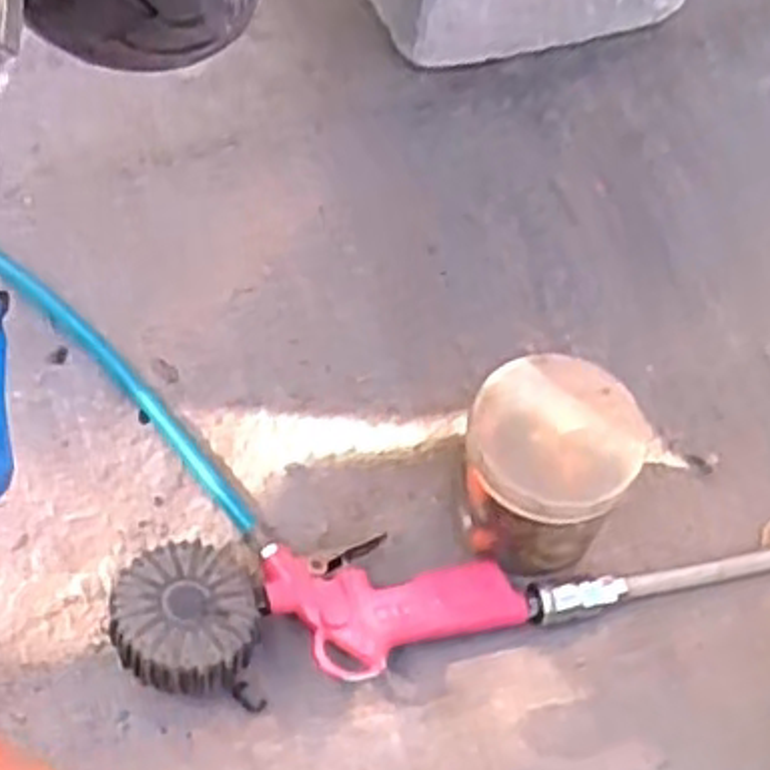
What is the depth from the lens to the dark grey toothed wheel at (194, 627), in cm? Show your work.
Edges: (185, 541), (185, 695)
Physical size across the view ≈ 7.5 cm
Apparent size = 695 − 541 = 154 px
Focal length ≈ 1180 px
Depth = focal length × physical size / apparent size = 1180 × 7.5 / 154 = 57.5 cm
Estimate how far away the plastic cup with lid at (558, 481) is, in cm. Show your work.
Edges: (554, 353), (554, 579)
Physical size across the view ≈ 11.1 cm
Apparent size = 579 − 353 = 226 px
Depth = focal length × physical size / apparent size = 1180 × 11.1 / 226 = 58.0 cm
